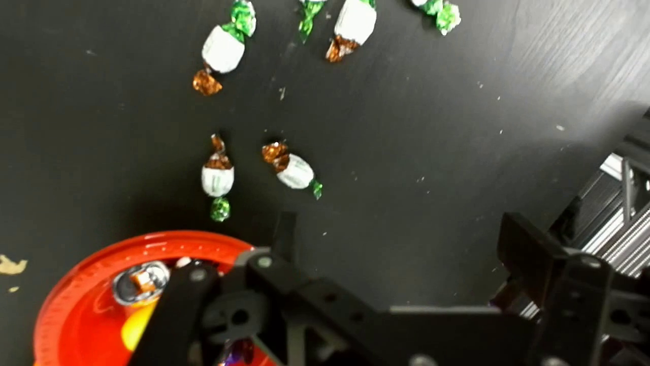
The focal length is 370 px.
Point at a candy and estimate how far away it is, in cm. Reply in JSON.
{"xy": [294, 171], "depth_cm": 25.9}
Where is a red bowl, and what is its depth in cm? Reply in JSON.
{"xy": [82, 316], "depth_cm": 25.2}
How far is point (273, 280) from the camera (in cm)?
10.5
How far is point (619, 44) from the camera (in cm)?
26.1
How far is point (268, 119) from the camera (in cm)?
25.8
